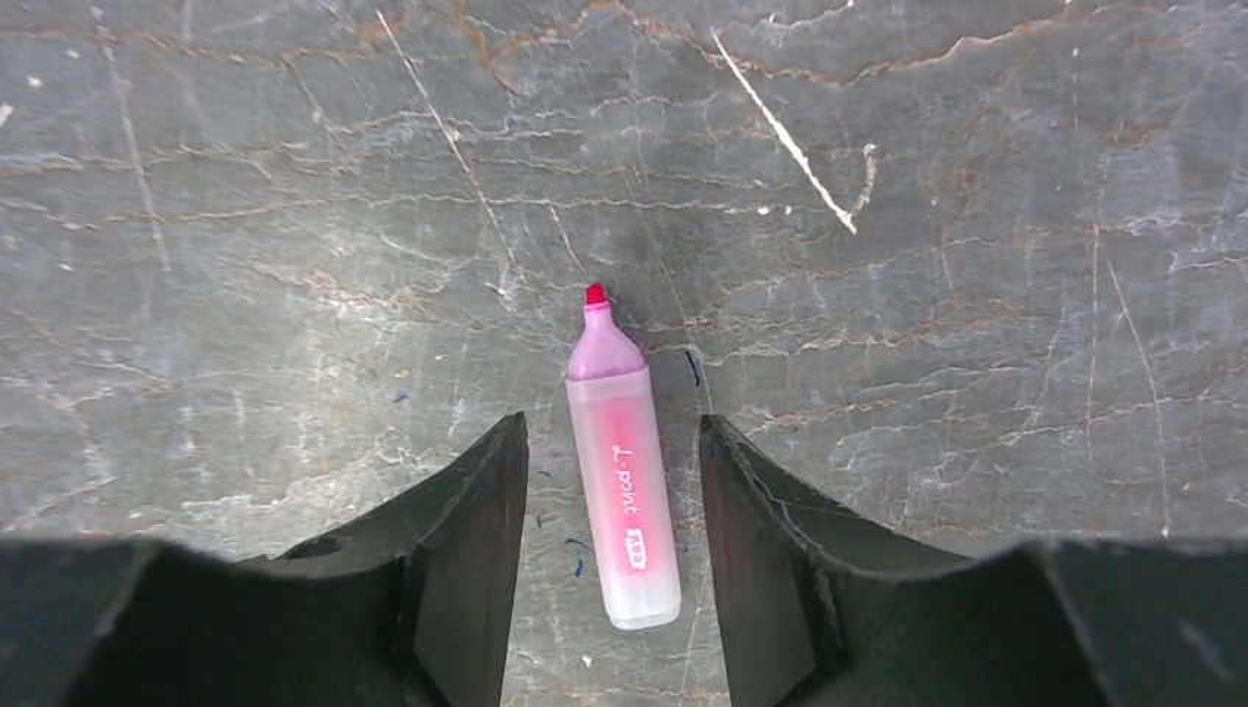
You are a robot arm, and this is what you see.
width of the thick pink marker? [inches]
Around 0.9 in.
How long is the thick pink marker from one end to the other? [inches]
Around 4.0 in.
